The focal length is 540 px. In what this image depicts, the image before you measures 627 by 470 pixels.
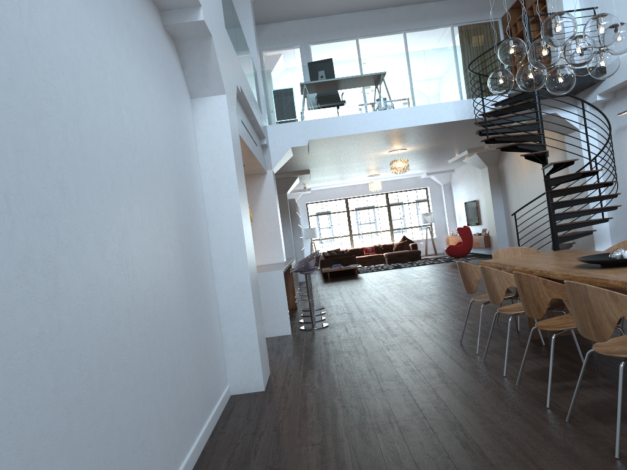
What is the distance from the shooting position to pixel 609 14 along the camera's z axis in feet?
12.4

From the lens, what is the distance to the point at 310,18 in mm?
12724

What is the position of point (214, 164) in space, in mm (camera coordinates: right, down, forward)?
(-845, -601, 4612)

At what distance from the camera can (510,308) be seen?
450 cm

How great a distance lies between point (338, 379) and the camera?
4673 millimetres

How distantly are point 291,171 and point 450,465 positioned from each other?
38.4ft

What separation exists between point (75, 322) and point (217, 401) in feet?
7.78

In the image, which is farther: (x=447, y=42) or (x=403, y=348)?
(x=447, y=42)

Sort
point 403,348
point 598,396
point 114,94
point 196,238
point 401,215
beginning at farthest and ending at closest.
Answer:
point 401,215 > point 403,348 > point 196,238 > point 598,396 > point 114,94

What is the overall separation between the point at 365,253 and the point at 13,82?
17843mm

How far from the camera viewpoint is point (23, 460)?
1512 millimetres

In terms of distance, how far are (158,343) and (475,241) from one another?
583 inches

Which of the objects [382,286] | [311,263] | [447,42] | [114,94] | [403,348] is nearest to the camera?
[114,94]

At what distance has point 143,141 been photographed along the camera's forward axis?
3.07 m

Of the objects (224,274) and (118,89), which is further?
(224,274)

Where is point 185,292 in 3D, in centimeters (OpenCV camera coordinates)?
(-84, 38, 356)

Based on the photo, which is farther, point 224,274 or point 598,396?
point 224,274

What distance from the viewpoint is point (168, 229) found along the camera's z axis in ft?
11.0

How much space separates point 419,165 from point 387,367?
12496 mm

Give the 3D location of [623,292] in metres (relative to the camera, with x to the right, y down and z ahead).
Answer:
(2.28, 0.42, 4.00)

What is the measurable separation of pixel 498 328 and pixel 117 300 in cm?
459

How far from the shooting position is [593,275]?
357 centimetres

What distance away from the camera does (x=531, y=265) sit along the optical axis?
4684mm
